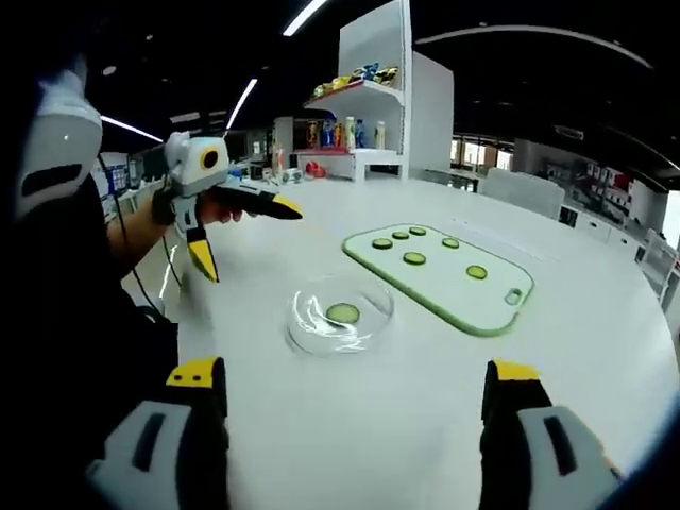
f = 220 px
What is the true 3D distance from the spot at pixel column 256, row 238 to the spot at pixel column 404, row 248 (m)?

That's roughly 0.280 m.

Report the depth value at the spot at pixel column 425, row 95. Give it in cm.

Maybe 267.9 cm.

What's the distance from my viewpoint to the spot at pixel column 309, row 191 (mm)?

Estimated at 845 mm.

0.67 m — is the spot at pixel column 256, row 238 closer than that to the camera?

yep

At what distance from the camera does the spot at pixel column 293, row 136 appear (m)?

The camera is 5.967 m from the spot at pixel column 293, row 136.

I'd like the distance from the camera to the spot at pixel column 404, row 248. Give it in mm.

It's roughly 362 mm from the lens.

